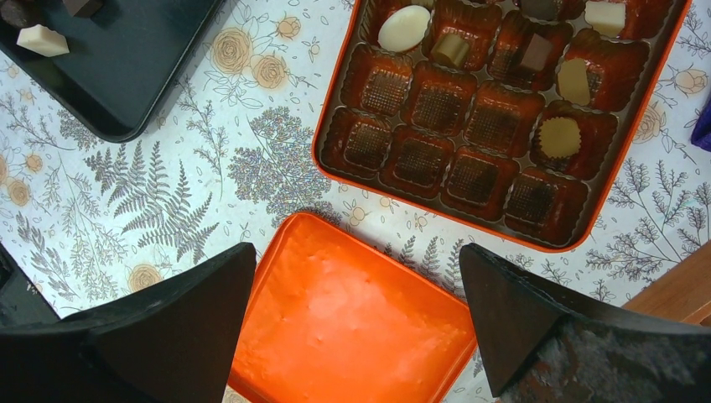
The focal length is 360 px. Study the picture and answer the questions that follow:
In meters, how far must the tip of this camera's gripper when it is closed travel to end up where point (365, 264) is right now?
0.15

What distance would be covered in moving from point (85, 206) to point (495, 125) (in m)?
0.40

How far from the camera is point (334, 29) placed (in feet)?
0.95

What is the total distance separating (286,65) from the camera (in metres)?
0.30

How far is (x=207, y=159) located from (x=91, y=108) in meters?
0.12

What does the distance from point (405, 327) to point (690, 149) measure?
242 millimetres

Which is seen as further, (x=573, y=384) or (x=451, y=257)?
(x=451, y=257)

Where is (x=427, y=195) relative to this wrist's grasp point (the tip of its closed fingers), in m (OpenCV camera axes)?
(0.052, -0.026, 0.123)

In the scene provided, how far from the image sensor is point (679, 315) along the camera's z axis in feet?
0.73

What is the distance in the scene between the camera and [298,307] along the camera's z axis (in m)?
0.32

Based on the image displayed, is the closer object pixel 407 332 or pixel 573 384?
pixel 573 384

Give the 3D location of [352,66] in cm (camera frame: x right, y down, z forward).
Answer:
(-0.4, -9.5, 24.7)

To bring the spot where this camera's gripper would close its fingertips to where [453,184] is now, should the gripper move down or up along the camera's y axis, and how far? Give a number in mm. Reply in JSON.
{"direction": "up", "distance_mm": 35}

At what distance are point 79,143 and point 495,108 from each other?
15.33 inches

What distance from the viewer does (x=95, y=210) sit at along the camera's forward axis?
14.21 inches

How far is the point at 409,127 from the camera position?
0.28 meters

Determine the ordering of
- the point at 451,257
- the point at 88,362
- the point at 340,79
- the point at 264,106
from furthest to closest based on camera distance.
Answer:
the point at 264,106 > the point at 451,257 > the point at 340,79 > the point at 88,362

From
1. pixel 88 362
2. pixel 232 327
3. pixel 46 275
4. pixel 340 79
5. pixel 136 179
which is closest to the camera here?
pixel 88 362

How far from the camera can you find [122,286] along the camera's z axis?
0.36 metres

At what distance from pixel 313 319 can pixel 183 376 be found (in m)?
0.23

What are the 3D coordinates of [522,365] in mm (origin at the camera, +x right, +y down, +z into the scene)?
(42, 41, 93)

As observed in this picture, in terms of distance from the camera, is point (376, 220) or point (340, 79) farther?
point (376, 220)

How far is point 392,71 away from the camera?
0.28 m

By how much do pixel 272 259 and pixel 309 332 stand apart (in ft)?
0.24

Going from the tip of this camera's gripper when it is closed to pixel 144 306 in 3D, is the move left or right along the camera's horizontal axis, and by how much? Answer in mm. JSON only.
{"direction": "left", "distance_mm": 48}

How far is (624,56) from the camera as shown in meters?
0.22

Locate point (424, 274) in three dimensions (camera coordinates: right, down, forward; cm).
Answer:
(5.4, 5.6, 29.7)
